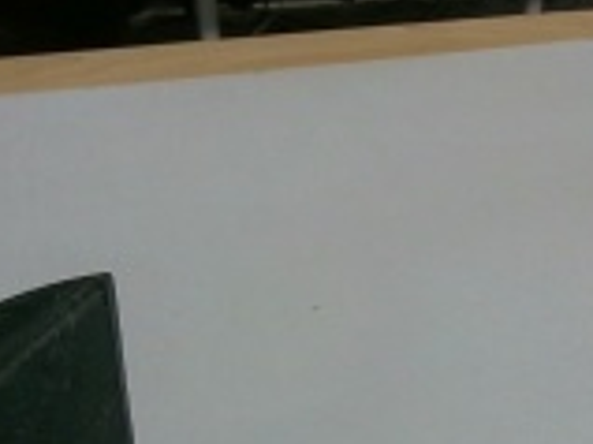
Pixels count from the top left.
Q1. Using depth, how far is pixel column 95, row 304 from pixel column 587, row 124?
a) 34.3 cm
b) 63.9 cm
A1. a)

Q2. What distance separates pixel column 587, row 124 from the camera?
a) 38.1 cm
b) 17.9 cm
c) 8.4 cm
A2. a)

Q3. Tell me the distance from the camera to pixel column 423, row 389.
a) 23.9 cm
b) 7.8 cm
c) 13.7 cm
A3. a)

Q4. Judging from the image, how far is pixel column 1, row 393 from pixel column 587, row 434?
a) 10.5 cm
b) 34.2 cm
c) 19.0 cm
d) 61.7 cm
A4. c)

